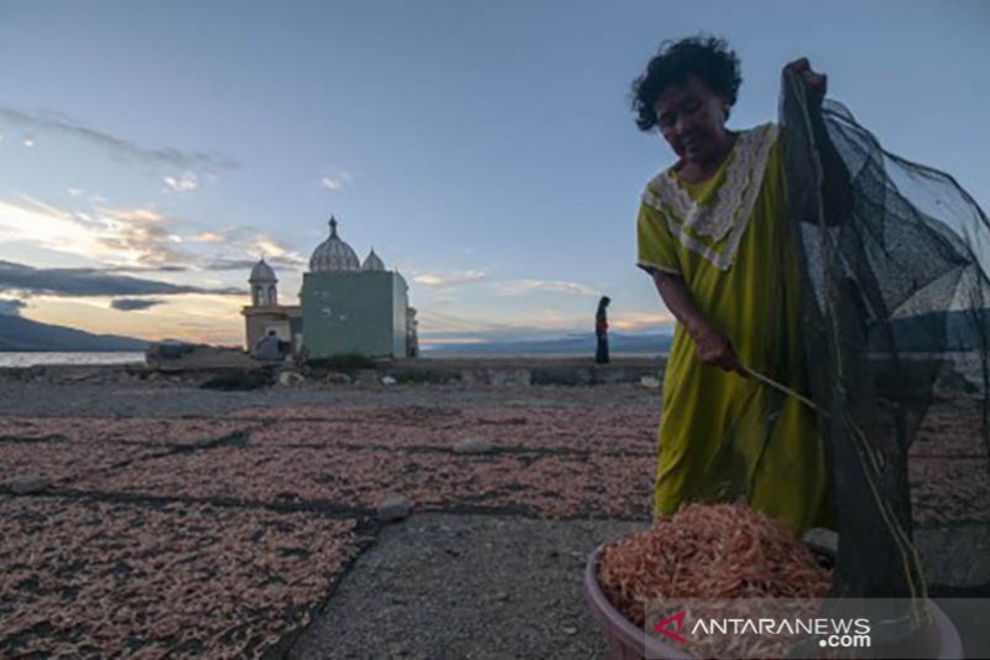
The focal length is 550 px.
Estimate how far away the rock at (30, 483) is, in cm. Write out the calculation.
Edges: (7, 487), (48, 483)
Physical span ≈ 30.6 cm
Span in the image = √((48 − 7)² + (487 − 483)²) = 41 px
Depth = focal length × physical span ÷ span in the image = 550 × 30.6 ÷ 41 = 410.5 cm
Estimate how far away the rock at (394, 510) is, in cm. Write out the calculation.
Edges: (376, 509), (412, 509)
Physical span ≈ 22.8 cm
Span in the image = 412 − 376 = 36 px
Depth = focal length × physical span ÷ span in the image = 550 × 22.8 ÷ 36 = 348.3 cm
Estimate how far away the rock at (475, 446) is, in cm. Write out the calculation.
Edges: (453, 445), (493, 445)
Physical span ≈ 40.1 cm
Span in the image = 493 − 453 = 40 px
Depth = focal length × physical span ÷ span in the image = 550 × 40.1 ÷ 40 = 551.4 cm
